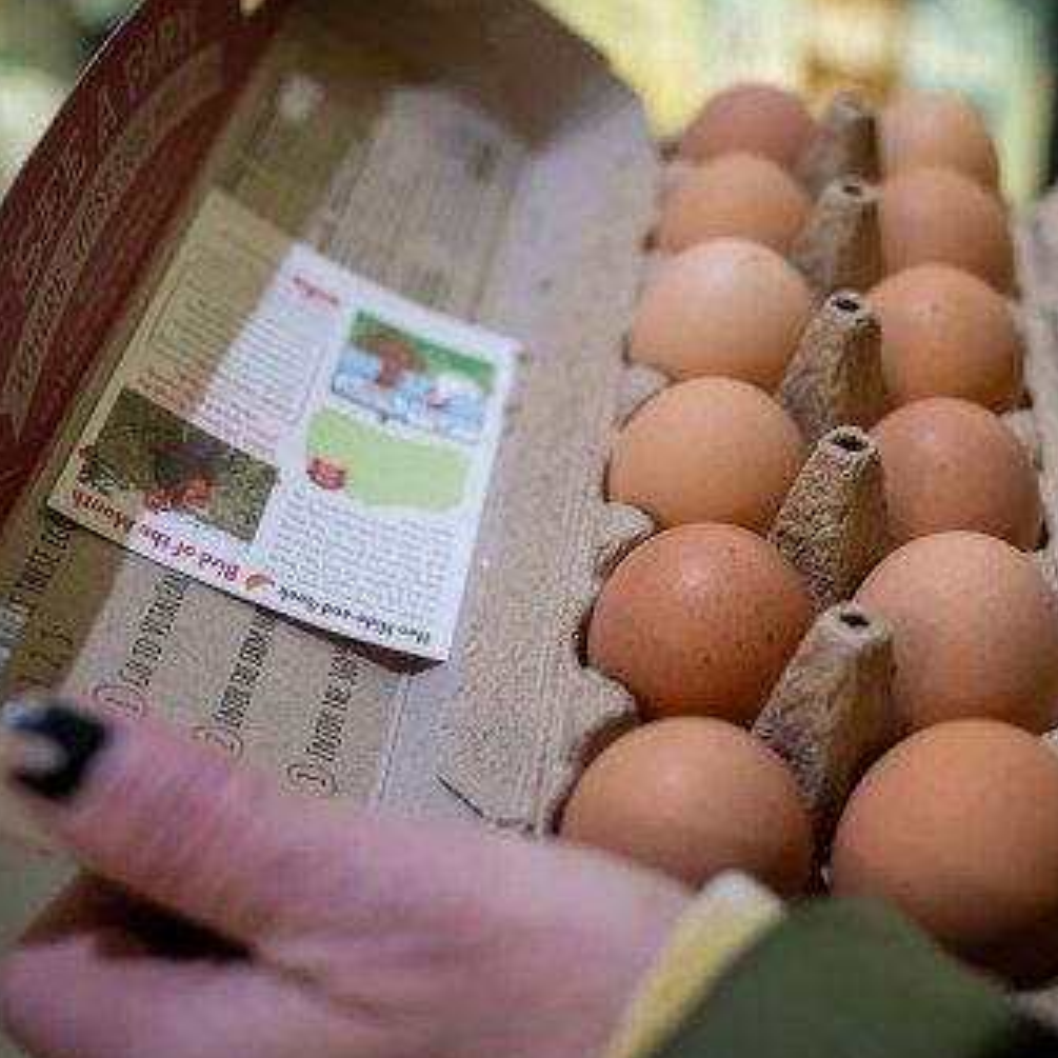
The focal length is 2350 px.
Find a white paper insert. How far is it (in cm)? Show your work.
Pixel: (298, 437)
Endpoints: (137, 333), (468, 551)
Size in pixels = √((468 − 137)² + (551 − 333)²) = 396 px
True size ≈ 7.7 cm
Depth = focal length × true size ÷ size in pixels = 2350 × 7.7 ÷ 396 = 45.7 cm
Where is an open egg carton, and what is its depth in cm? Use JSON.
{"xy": [844, 532], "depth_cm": 43.7}
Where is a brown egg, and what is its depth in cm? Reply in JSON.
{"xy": [977, 847], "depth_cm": 39.0}
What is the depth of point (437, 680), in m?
0.429
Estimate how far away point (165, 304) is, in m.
0.456
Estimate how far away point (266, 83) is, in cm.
50.3
